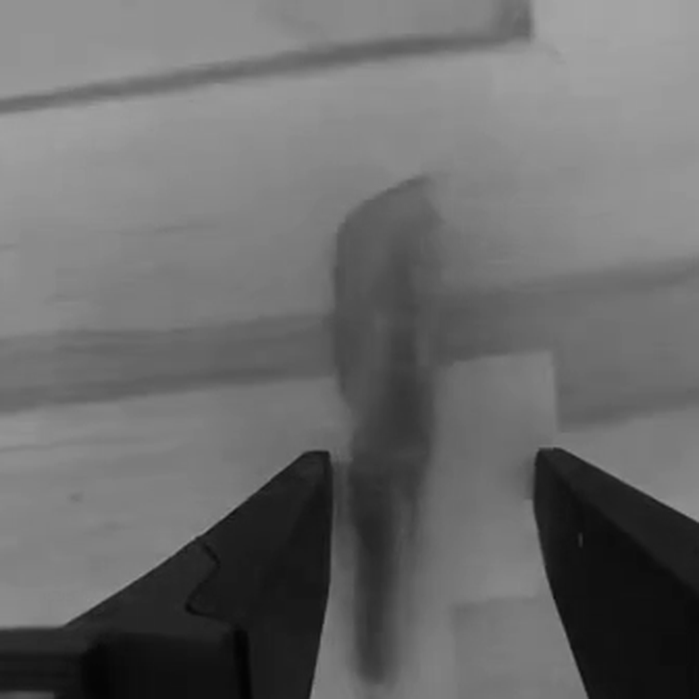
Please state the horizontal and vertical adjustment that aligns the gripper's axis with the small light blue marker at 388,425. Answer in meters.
Left: 0.010 m, up: 0.011 m
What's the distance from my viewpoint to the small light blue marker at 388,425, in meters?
Around 0.104 m
